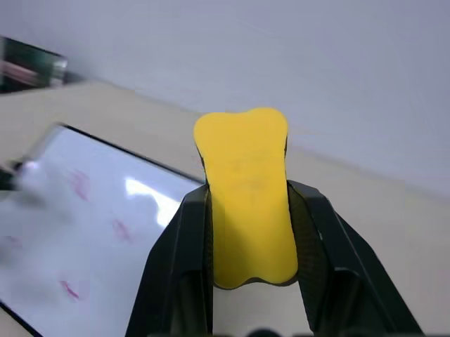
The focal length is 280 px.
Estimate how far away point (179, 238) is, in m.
0.068
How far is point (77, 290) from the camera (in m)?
0.266
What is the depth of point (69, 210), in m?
0.304
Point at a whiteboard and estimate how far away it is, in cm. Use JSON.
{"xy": [86, 215], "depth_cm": 29.7}
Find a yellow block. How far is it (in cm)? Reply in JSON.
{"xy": [241, 145], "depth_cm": 10.1}
